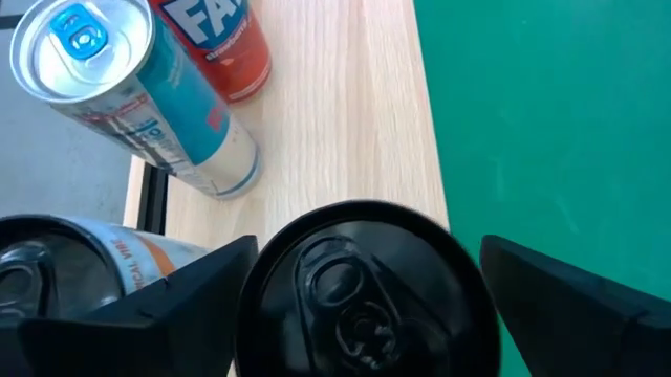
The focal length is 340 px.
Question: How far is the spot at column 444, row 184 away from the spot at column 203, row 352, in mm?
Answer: Estimated: 231 mm.

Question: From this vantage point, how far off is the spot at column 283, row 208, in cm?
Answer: Looks like 23 cm.

